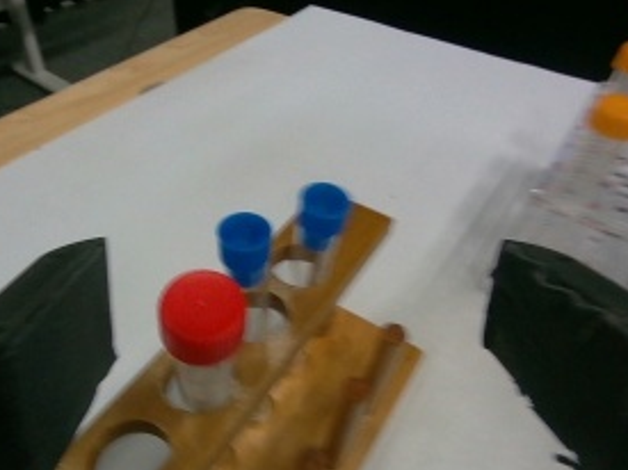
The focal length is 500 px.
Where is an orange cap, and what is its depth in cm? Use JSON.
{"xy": [617, 115], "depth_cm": 20.4}
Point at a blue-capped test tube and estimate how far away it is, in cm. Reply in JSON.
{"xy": [325, 201], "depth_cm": 15.8}
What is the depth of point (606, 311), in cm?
6.6
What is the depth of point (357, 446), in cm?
21.1
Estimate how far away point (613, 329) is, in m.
0.064
